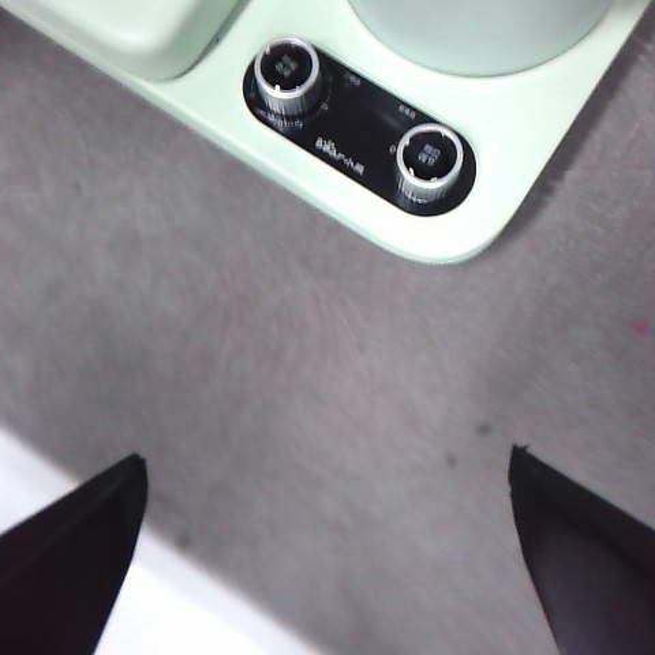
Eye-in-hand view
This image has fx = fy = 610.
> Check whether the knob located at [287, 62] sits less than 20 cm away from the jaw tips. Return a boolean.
False
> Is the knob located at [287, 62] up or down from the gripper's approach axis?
Up
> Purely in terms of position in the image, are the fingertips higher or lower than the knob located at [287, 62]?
Lower
